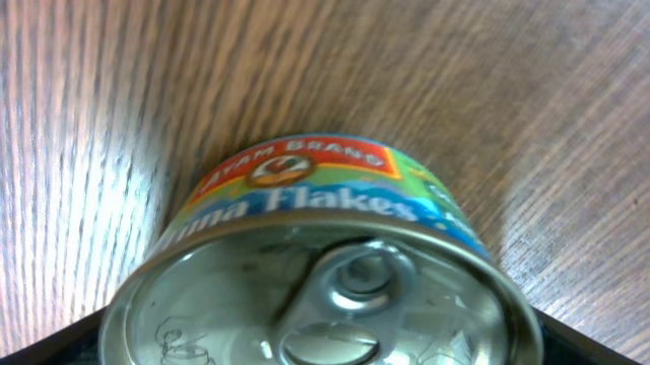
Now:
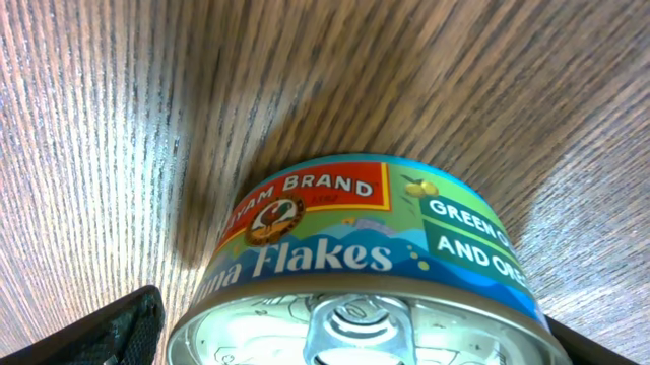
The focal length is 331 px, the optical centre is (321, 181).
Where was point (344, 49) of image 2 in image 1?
out of view
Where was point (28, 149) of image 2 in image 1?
out of view
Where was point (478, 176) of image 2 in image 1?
[366, 76]
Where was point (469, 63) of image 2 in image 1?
out of view
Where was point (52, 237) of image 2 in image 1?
out of view
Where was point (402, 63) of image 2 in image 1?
out of view
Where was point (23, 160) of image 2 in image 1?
out of view
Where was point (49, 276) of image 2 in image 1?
out of view
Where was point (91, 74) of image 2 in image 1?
out of view
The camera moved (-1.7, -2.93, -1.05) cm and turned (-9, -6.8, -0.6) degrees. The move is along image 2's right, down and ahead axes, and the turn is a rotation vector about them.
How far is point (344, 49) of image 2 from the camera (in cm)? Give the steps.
Same point in image 1: out of view, so can't triangulate
Depth by eye ≈ 5.7 cm
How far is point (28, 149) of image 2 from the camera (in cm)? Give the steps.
Same point in image 1: out of view, so can't triangulate
Depth by eye ≈ 8.1 cm
